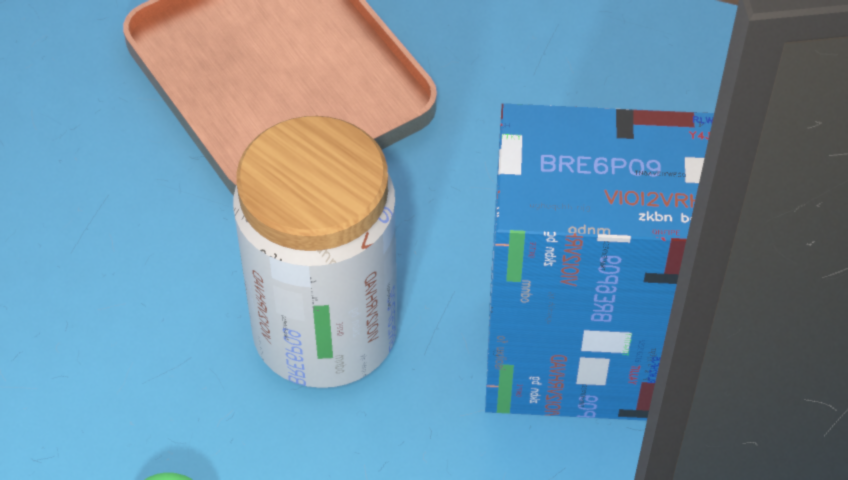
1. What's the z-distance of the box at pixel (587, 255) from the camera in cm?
Around 71.2 centimetres.
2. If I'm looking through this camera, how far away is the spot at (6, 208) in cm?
Around 89.3 centimetres.
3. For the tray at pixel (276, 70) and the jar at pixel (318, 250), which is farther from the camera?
The tray.
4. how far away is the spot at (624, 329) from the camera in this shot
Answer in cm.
Around 75.6 centimetres.
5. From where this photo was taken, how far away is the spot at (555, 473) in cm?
Around 80.5 centimetres.
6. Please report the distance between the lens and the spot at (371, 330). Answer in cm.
Around 80.1 centimetres.
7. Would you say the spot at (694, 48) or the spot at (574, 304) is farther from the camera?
The spot at (694, 48).
